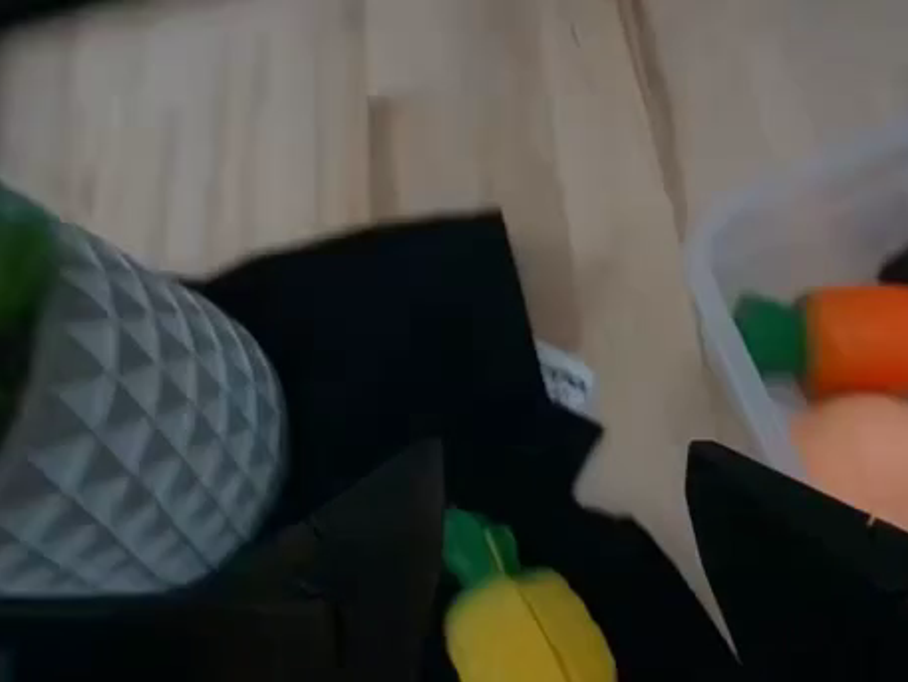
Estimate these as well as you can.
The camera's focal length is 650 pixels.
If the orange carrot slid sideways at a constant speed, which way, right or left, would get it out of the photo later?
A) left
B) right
A
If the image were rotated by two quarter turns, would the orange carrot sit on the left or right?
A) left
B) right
A
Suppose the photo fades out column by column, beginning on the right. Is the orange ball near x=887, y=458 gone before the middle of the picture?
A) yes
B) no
A
